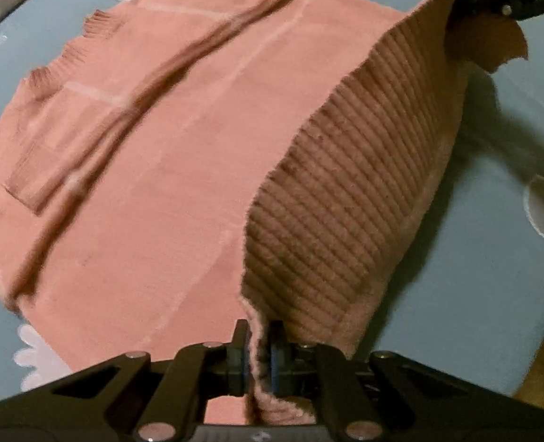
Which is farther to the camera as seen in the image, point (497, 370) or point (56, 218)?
point (56, 218)

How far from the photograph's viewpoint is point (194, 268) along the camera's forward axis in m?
0.249

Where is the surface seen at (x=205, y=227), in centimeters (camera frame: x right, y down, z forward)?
(-4.9, 0.4, 25.9)

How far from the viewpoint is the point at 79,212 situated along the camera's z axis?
0.275 meters

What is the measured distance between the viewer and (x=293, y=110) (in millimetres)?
290

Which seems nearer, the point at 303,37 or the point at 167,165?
the point at 167,165

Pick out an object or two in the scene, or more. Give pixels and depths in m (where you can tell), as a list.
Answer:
- hem (340, 191)
- pink knitted sweater (179, 163): 0.281 m
- blue flowered bedspread (500, 210): 0.246 m

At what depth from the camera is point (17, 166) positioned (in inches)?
11.21

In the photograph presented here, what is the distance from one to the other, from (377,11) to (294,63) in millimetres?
127

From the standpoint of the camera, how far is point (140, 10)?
35.9cm

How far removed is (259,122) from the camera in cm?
28.8

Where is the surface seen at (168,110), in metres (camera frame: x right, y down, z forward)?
(-0.092, -0.101, 0.303)

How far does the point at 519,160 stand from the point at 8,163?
49.3 centimetres

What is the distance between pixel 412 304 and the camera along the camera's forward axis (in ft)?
0.747

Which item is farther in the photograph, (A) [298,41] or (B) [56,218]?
(A) [298,41]

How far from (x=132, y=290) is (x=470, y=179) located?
27.9 cm

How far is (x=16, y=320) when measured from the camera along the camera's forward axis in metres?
0.254

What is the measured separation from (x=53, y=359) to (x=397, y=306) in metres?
0.273
